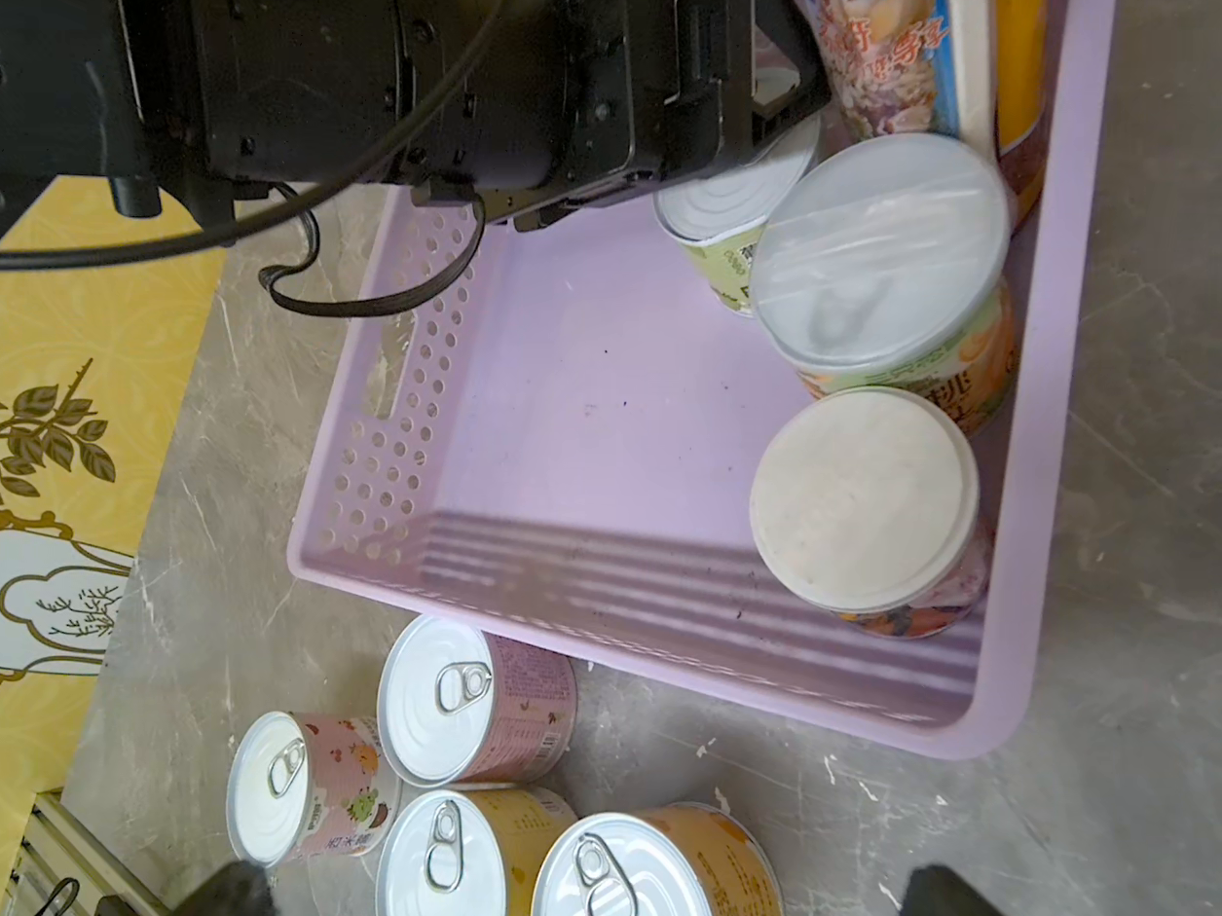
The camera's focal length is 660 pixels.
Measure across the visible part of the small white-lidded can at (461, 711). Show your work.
True size ~ 9.7 cm
Edges: (379, 686), (568, 744)
Size in pixels = sqrt((568 - 379)**2 + (744 - 686)**2) = 198 px
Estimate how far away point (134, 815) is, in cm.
54.8
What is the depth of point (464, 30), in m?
0.183
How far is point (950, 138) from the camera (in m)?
0.203
